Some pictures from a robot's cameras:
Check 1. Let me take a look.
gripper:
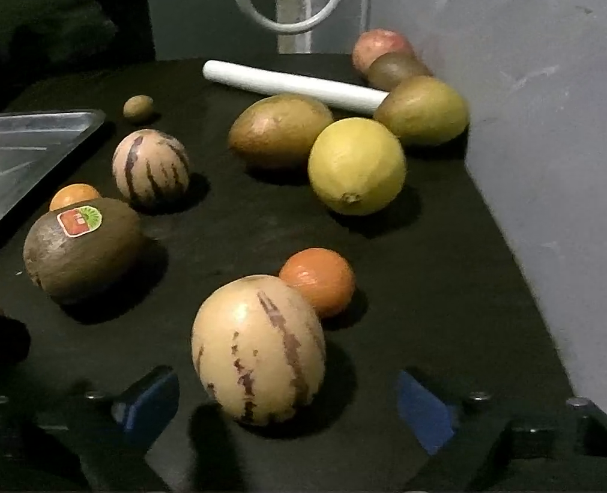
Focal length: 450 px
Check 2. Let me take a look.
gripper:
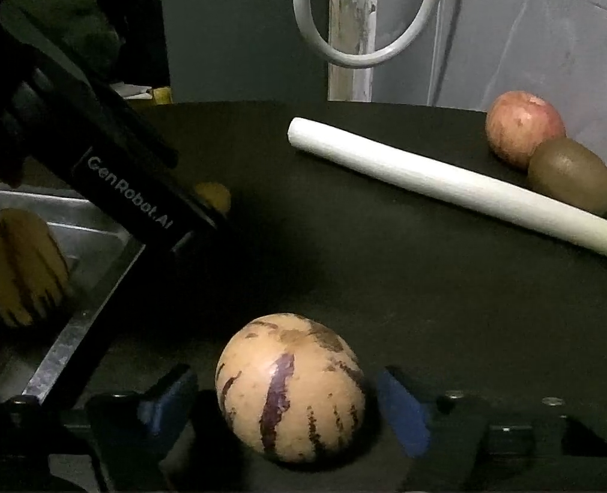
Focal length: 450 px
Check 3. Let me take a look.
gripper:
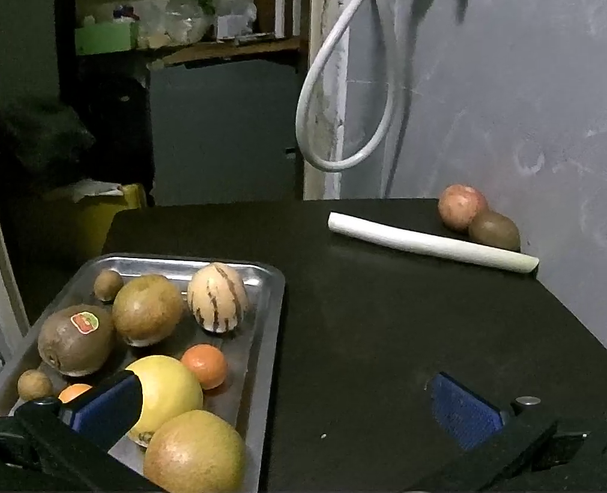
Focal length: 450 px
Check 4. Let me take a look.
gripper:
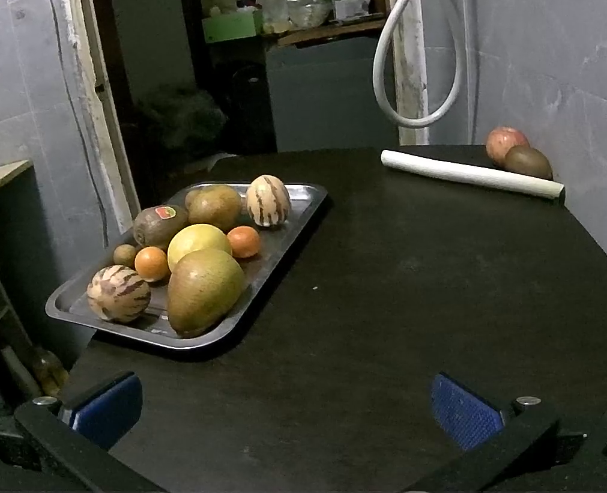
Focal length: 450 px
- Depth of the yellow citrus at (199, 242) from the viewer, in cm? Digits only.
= 37.7
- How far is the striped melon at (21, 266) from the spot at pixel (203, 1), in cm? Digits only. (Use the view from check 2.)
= 90.7
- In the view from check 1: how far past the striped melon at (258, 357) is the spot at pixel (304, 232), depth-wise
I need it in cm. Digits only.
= 11.8
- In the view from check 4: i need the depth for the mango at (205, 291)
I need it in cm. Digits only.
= 32.6
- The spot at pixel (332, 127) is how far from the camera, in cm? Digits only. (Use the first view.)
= 24.9
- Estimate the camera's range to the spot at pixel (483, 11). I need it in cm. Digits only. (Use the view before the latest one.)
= 50.6
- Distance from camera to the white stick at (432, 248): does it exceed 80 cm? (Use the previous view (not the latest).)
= No.
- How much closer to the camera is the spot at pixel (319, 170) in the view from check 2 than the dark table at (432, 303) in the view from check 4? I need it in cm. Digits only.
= 4.7
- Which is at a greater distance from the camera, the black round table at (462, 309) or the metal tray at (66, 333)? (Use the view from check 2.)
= black round table
